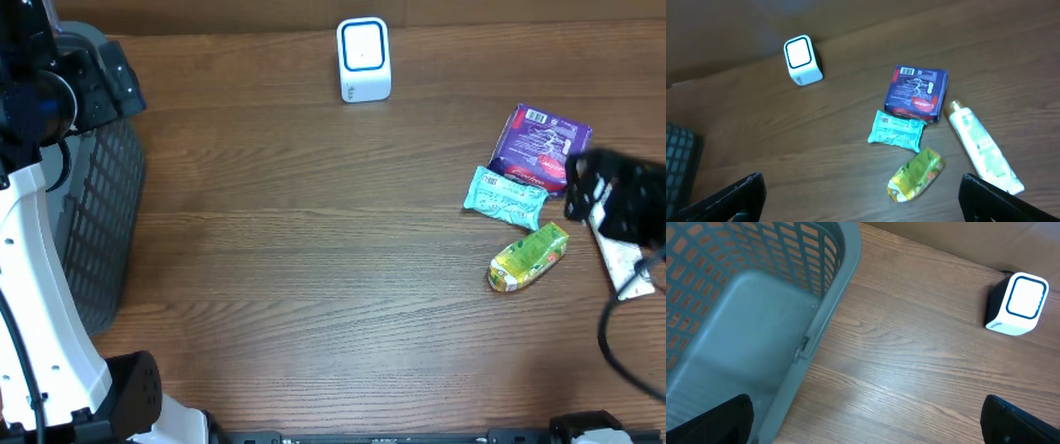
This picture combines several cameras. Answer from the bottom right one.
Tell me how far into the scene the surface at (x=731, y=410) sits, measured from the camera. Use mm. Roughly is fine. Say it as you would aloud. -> Seventy-nine millimetres.
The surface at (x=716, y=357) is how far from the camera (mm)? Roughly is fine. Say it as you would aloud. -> Four hundred fifty-one millimetres.
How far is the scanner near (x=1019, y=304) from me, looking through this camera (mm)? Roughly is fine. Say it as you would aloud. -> Four hundred sixty-five millimetres.
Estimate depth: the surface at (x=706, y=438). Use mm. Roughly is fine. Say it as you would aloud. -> Sixty-seven millimetres.
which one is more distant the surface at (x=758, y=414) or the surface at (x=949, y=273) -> The surface at (x=949, y=273).
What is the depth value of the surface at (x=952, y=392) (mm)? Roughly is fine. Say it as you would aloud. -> Four hundred eighty-six millimetres.
